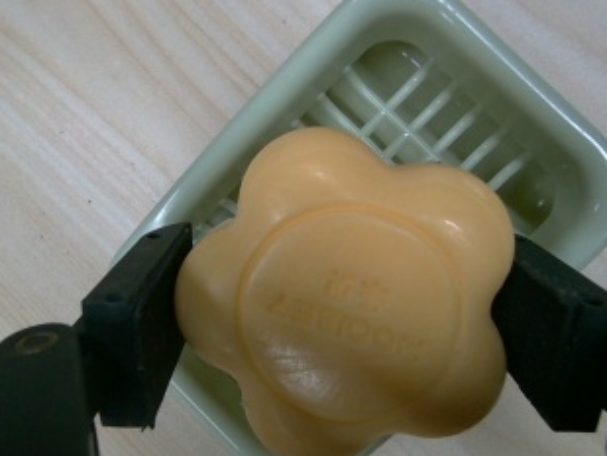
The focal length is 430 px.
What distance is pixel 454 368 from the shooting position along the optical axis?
0.238ft

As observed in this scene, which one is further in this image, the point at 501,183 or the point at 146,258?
the point at 501,183

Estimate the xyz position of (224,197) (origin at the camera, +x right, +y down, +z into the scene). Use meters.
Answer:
(-0.021, -0.008, 0.111)

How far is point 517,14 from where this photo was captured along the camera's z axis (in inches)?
4.91

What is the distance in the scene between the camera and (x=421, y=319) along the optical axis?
70 mm

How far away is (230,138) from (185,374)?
0.062m

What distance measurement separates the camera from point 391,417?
73mm

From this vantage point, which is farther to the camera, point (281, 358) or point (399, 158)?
point (399, 158)

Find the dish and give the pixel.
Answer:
(564,158)

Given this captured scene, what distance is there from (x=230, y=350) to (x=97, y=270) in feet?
0.310

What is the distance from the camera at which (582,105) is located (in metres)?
0.125

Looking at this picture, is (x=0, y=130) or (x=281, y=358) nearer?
(x=281, y=358)

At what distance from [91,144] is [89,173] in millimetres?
10

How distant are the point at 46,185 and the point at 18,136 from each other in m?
0.020

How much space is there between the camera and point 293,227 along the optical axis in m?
0.070

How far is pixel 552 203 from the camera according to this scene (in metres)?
0.114

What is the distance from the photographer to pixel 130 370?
0.068 metres

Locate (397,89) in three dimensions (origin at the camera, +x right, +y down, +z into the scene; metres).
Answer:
(0.026, -0.038, 0.117)
